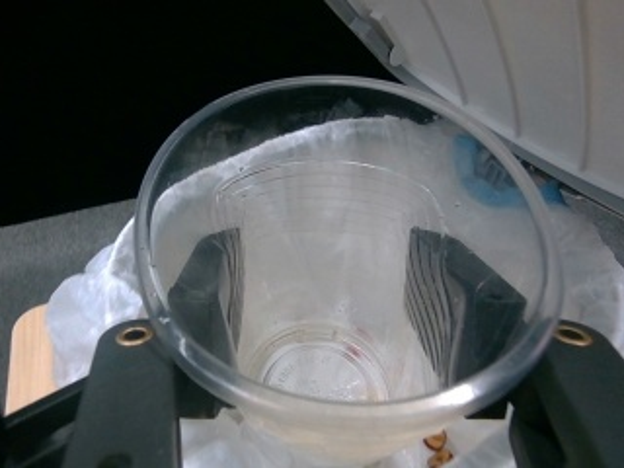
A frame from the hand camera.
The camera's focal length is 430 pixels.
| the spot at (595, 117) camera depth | 15.2 centimeters |
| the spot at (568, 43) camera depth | 13.8 centimeters |
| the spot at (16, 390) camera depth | 38.0 centimeters |
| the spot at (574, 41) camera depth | 13.6 centimeters |
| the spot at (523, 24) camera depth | 14.8 centimeters |
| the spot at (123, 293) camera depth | 16.8 centimeters |
